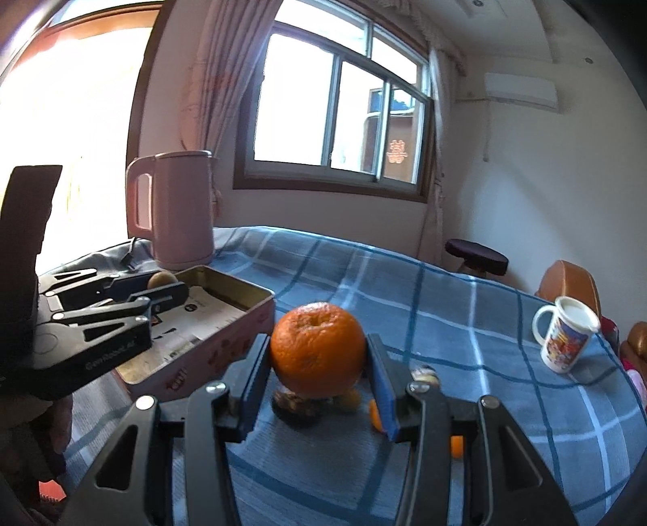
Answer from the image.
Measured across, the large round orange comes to 1.6 inches.
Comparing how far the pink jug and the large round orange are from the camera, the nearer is the large round orange.
